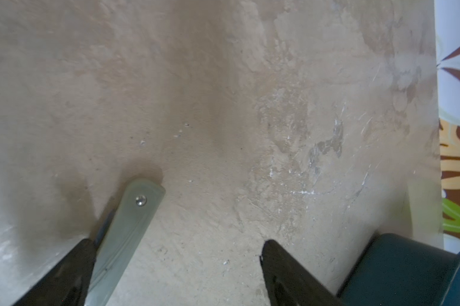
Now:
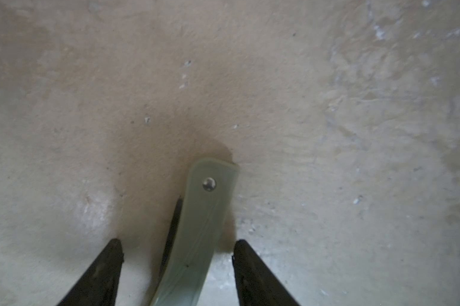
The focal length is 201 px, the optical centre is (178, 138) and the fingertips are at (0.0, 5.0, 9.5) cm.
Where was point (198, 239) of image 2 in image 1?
[121, 246]
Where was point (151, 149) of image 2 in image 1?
[132, 164]
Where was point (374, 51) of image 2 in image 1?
[266, 180]
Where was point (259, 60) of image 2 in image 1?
[220, 150]
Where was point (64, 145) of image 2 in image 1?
[66, 119]
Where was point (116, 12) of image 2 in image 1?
[165, 63]
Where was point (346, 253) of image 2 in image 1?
[205, 298]
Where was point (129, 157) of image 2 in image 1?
[112, 161]
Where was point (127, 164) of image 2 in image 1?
[107, 165]
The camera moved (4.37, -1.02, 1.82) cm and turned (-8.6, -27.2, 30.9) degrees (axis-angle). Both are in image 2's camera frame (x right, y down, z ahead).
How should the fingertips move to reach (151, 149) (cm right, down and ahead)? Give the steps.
In image 1: (132, 164)
Lens distortion: small
Without the rotation = (132, 164) rotated by (8.6, 27.2, -30.9) degrees = (237, 129)
Parallax in x = 237 - 151 = 86 px
Pixels from centre = 237 - 178 = 59 px
Depth = (focal length * move right - pixels from centre * move ahead) / parallax = (201 * 4.37 - 59 * 1.82) / 86 = (878.37 - 107.38) / 86 = 770.99 / 86 = 9.0 cm
Right of the camera = (x - centre x) * depth / focal length = (151 - 178) * 9.0 / 201 = -1.2 cm
Down from the camera = (y - centre y) * depth / focal length = (149 - 138) * 9.0 / 201 = 0.5 cm
Offset = (right, down, depth) - fingertips = (-1.2, 0.5, 9.0) - (0.0, 5.0, 9.5) = (-1.2, -4.5, -0.5) cm
Between the fingers? no
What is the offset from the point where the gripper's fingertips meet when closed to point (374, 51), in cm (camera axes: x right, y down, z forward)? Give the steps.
In image 1: (266, 180)
Lens distortion: small
Without the rotation = (266, 180) rotated by (8.6, 27.2, -30.9) degrees = (425, 54)
Parallax in x = 425 - 374 = 51 px
Pixels from centre = 425 - 178 = 247 px
Depth = (focal length * move right - pixels from centre * move ahead) / parallax = (201 * 4.37 - 247 * 1.82) / 51 = (878.37 - 449.54) / 51 = 428.83 / 51 = 8.4 cm
Right of the camera = (x - centre x) * depth / focal length = (374 - 178) * 8.4 / 201 = 8.2 cm
Down from the camera = (y - centre y) * depth / focal length = (51 - 138) * 8.4 / 201 = -3.6 cm
Offset = (right, down, depth) - fingertips = (8.2, -3.6, 8.4) - (0.0, 5.0, 9.5) = (8.2, -8.6, -1.1) cm
Between the fingers? no
